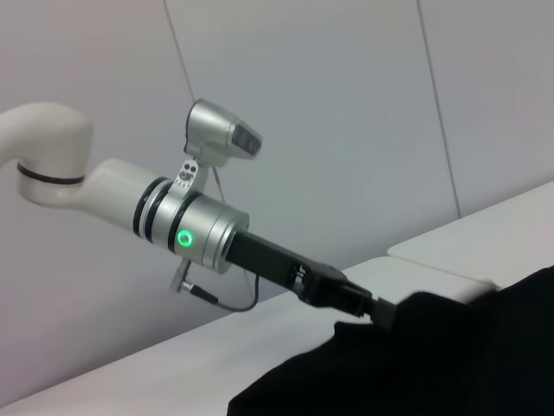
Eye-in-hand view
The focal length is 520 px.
Question: Work out how far the spot at pixel (445,306) is from the camera's viewpoint. Answer in a sentence.
Answer: It's roughly 0.535 metres from the lens.

Question: The grey wall located at (329,104) closer than the point located at (450,365)? Write 1 for yes and 0 for no.
Answer: 0

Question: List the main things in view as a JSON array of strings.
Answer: ["robot arm", "black gripper", "camera-like device", "cable", "black fabric", "white table", "pale grey wall"]

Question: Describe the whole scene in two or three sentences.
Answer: A white and silver robot arm with a glowing green ring light reaches in from the left, with a camera-like device mounted on top and a black gripper at its end. The gripper is at a piece of black fabric lying on a white surface. Behind it is a plain, pale grey wall with visible panel seams.

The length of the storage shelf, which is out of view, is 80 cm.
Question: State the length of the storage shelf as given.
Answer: The storage shelf is 80 cm long.

